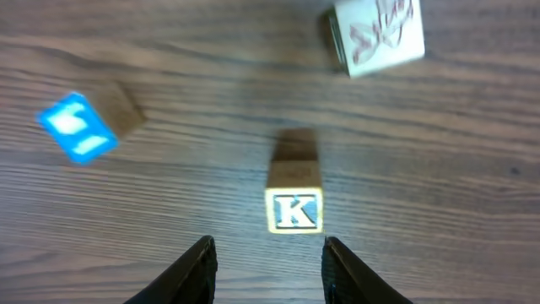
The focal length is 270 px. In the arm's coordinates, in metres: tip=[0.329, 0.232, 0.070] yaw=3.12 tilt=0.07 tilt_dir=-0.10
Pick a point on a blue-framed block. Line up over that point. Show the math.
Blue-framed block: pixel (80, 127)
Going straight down, the gripper lands at: (274, 174)
Gap right in the image ≈ -0.098 m
Gap up in the image ≈ 0.025 m
Image right, in the arm's axes = (cos(yaw), sin(yaw)) = (cos(3.12), sin(3.12)) = (-1.000, 0.022)
Image up, in the arm's axes = (-sin(yaw), cos(yaw)) = (-0.022, -1.000)
Move = gap right × image right + gap up × image up = -0.098 × (-1.000, 0.022) + 0.025 × (-0.022, -1.000) = (0.097, -0.027) m
New position = tip + move = (0.329, 0.232) + (0.097, -0.027) = (0.426, 0.205) m
Length of the move = √(0.097² + (-0.027)²) = 0.101 m
Lined up already (within 0.02 m)? 0.101 ≥ 0.02, so no
